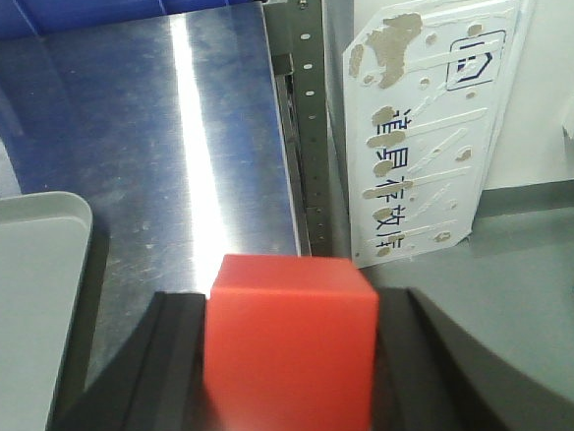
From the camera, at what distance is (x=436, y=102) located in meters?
0.87

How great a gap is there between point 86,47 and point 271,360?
476mm

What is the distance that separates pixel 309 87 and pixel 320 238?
0.40 metres

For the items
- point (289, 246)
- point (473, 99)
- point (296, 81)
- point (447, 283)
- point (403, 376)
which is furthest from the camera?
point (447, 283)

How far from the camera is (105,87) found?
1.429ft

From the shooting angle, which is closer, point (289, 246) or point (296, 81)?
point (289, 246)

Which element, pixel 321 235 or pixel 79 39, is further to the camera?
pixel 321 235

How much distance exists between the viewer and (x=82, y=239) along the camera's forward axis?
0.32 m

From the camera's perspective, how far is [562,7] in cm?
78.4

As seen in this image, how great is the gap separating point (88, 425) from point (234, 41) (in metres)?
0.43

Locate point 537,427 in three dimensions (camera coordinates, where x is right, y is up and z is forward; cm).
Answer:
(3.2, -2.7, 6.5)

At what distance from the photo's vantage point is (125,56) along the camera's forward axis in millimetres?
462

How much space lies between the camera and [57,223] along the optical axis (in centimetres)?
33.5

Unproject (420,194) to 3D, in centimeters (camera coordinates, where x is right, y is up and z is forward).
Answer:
(28.2, 4.5, 103.9)

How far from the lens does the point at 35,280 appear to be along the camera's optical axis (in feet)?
1.01

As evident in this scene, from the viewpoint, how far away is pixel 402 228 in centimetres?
111.1

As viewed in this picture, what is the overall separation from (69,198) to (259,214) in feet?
0.42

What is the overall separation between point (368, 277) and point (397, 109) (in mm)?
465

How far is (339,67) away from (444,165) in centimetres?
31.7

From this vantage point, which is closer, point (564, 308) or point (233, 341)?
point (233, 341)

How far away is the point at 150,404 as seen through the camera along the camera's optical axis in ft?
0.25

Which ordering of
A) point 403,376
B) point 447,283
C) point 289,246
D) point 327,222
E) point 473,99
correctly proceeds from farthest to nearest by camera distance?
point 447,283
point 327,222
point 473,99
point 289,246
point 403,376

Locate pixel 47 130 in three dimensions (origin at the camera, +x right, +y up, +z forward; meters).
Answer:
(-0.200, 0.071, 0.406)
